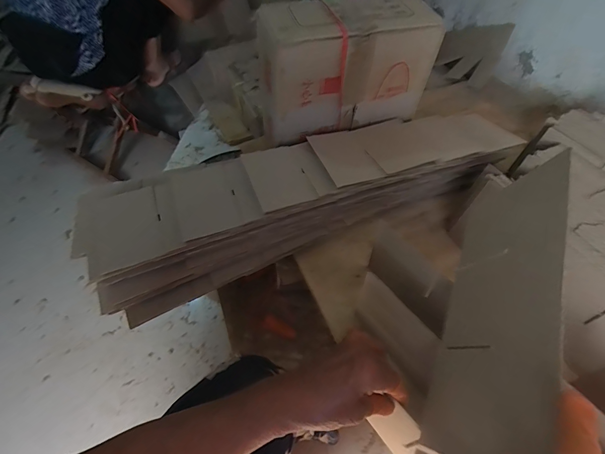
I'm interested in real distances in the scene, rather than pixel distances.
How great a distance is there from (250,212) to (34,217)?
3.449 feet

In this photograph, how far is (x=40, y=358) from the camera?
81.6 centimetres

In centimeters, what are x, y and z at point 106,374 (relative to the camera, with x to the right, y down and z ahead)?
(-47.3, 35.8, 79.4)

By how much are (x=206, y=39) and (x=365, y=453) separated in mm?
1311

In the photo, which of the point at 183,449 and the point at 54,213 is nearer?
the point at 183,449

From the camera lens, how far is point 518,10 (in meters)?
0.781

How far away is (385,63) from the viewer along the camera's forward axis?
1.731 ft

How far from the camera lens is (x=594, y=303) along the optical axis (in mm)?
424

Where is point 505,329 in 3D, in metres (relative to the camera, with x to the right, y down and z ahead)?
(0.163, 0.083, 0.264)

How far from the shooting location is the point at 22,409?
74.1cm

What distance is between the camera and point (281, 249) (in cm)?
53.2

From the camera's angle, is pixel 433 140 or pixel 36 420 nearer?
pixel 433 140

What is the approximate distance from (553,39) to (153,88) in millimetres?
1143

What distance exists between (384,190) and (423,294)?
176mm

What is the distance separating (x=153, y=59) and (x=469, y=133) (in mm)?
961

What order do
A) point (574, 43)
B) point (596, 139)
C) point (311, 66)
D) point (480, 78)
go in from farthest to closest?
point (480, 78)
point (574, 43)
point (596, 139)
point (311, 66)

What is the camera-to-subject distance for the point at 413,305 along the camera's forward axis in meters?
0.482

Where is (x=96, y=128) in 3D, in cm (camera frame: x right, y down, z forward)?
(-73.9, -35.5, 117.6)

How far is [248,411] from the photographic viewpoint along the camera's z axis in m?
0.291

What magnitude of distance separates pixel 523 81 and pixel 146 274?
969 mm

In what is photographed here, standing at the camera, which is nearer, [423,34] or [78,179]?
[423,34]

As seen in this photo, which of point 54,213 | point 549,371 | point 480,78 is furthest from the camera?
point 54,213

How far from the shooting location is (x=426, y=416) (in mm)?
308
